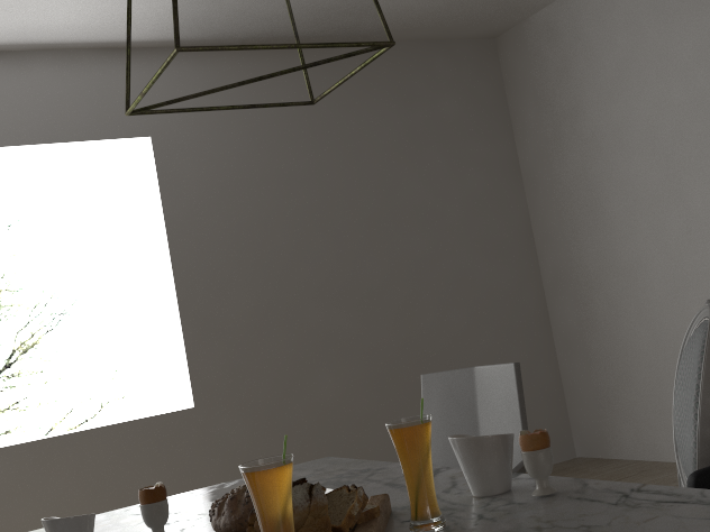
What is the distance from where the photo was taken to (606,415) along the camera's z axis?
511cm

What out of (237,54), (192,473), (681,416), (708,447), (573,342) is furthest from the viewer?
(573,342)

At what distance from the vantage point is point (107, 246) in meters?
4.95

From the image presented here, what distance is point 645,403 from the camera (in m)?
4.81

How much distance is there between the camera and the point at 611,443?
16.7 ft

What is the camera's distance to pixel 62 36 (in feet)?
14.4

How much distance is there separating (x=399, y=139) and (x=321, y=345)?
1165 mm

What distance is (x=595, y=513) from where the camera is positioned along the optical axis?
1.36 metres

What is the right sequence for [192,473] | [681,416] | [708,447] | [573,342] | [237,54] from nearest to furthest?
[708,447] → [681,416] → [192,473] → [237,54] → [573,342]

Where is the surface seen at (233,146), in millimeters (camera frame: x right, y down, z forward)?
(-582, -576, 4837)

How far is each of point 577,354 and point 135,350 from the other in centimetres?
227

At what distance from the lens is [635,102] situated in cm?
458

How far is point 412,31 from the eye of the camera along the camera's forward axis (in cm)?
516

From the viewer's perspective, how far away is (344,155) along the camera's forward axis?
5071 mm

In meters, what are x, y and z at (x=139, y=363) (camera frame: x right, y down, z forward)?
(-1.03, 0.47, 4.94)

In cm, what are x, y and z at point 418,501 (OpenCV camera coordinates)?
(9, 34, 146)

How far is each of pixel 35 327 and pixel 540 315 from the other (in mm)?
2577

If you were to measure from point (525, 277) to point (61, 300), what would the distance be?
2382mm

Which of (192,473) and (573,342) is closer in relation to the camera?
(192,473)

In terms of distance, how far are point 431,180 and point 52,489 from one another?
2.36 metres

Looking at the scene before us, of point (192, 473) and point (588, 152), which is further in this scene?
point (588, 152)

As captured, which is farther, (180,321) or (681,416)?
(180,321)

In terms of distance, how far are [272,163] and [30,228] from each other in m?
1.16
